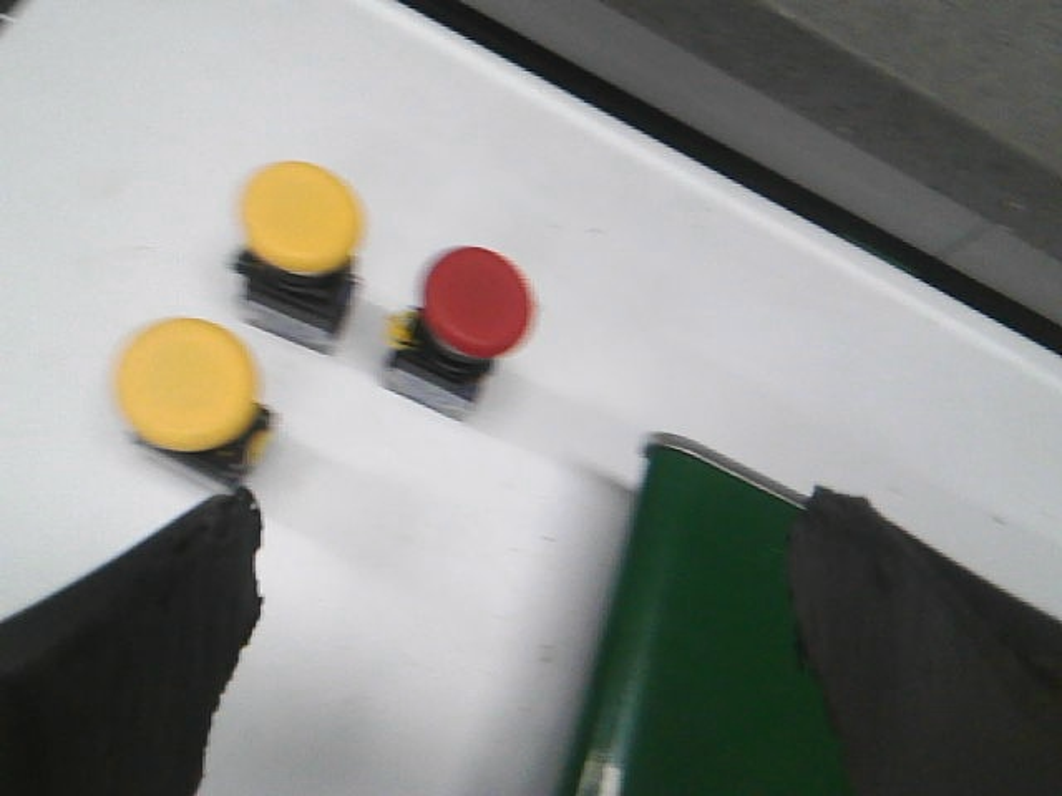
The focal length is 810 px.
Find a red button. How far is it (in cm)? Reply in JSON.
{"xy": [477, 297], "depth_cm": 26.1}
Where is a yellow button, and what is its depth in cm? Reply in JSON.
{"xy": [304, 219], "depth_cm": 25.3}
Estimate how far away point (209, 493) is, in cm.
28.7
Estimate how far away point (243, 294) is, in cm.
28.9
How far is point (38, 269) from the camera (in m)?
0.30
